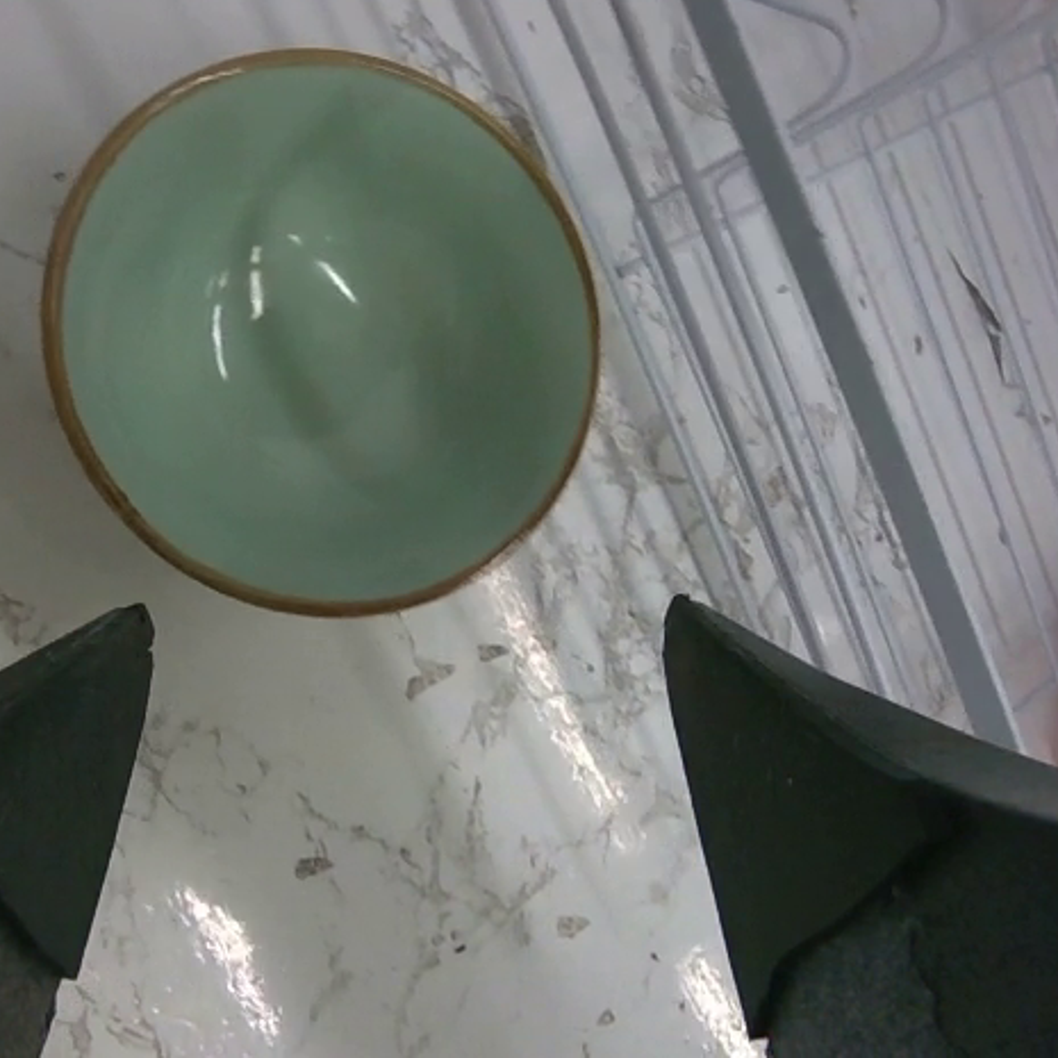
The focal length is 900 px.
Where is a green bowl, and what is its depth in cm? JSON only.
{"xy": [321, 306], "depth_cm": 25.0}
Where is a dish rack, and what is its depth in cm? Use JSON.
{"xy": [842, 180], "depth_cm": 30.4}
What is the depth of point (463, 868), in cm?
26.4
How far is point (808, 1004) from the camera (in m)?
0.095
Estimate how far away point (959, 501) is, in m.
0.319
